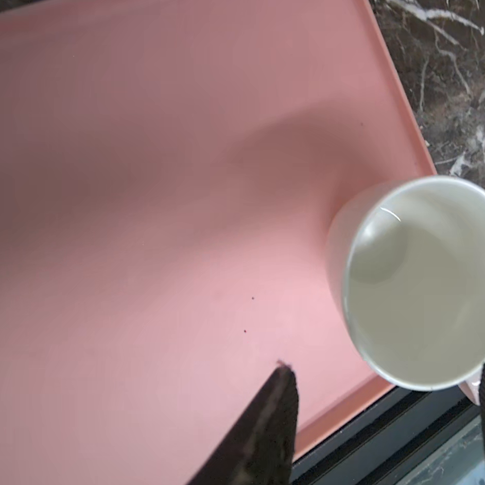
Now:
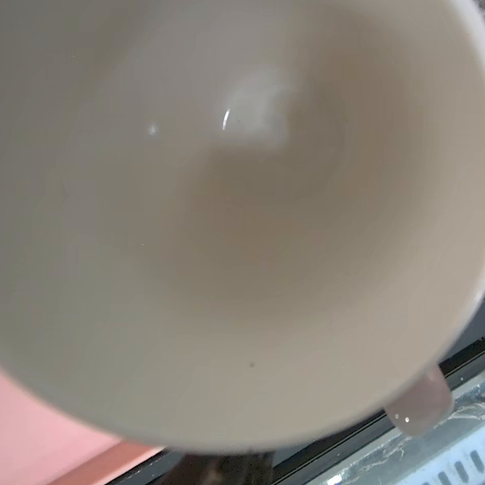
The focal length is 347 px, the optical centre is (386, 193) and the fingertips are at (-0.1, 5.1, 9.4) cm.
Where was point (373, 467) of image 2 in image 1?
[422, 484]
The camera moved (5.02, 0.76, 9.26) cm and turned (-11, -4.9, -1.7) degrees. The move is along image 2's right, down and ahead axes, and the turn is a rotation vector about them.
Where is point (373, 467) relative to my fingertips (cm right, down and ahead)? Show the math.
Same point in image 1: (422, 484)
Lens distortion: small
With the camera's turn undone = (422, 484) rotated by (11, 4.9, 1.7) degrees = (439, 389)
Disparity in y = 389 − 467 = -78 px
Pixels from centre = 389 − 193 = 196 px
Depth = (focal length × move down − pixels from centre × move ahead) ÷ disparity = (347 × 0.76 − 196 × 9.26) ÷ (-78) = (263.72 − 1814.96) ÷ (-78) = -1551.24 ÷ (-78) = 19.9 cm
Right of the camera ≈ -0.8 cm
Down from the camera ≈ 14.8 cm
From the fingertips = (right, down, depth) − fingertips = (-0.8, 14.8, 19.9) − (-0.1, 5.1, 9.4) = (-0.7, 9.7, 10.5) cm
If I closed now, would that point be between the fingertips? no
